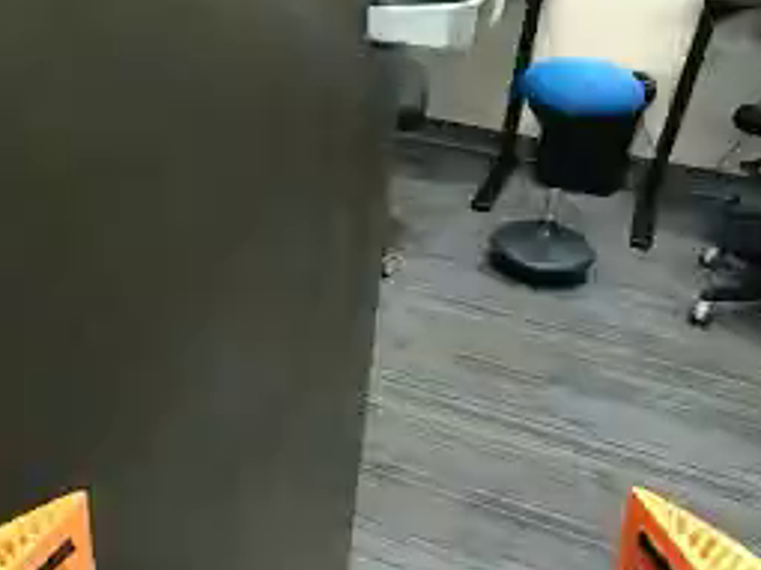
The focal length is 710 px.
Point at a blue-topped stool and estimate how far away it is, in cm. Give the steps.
Position in the image: (586, 102)
Edges: (521, 278), (596, 60)
Span in the image = √((596 − 521)² + (278 − 60)²) = 231 px
True span ≈ 60.0 cm
Depth = focal length × true span / span in the image = 710 × 60.0 / 231 = 184.4 cm
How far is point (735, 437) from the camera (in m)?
1.606
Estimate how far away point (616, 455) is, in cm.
153.8
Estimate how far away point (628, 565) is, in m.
0.180
